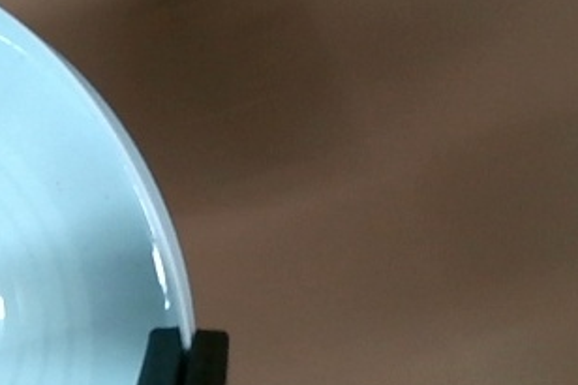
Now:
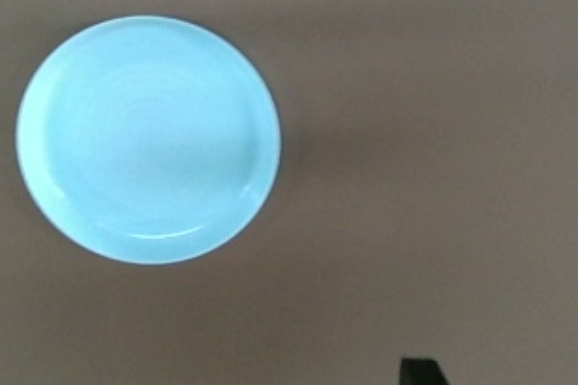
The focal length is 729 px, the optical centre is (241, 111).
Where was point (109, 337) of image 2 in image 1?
[430, 287]
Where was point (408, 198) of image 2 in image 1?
out of view
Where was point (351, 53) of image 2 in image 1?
out of view
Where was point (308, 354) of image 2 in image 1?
out of view
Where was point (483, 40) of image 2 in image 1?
out of view
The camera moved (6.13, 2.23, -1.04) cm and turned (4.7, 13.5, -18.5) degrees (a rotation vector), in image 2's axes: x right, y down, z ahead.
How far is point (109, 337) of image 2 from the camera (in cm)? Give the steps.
In image 1: (430, 287)
Lens distortion: small
Without the rotation = (430, 287) rotated by (-4.7, -13.5, 18.5) degrees = (185, 370)
Disparity in x = 185 − 109 = 76 px
Pixels from centre = 185 − 241 = -56 px
Depth = (focal length × move right − pixels from centre × move ahead) ÷ disparity = (729 × 6.13 − (-56) × (-1.04)) ÷ 76 = (4468.77 − 58.24) ÷ 76 = 4410.53 ÷ 76 = 58.0 cm
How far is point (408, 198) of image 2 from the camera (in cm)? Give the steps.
In image 1: out of view, so can't triangulate
Depth by eye ≈ 54.8 cm
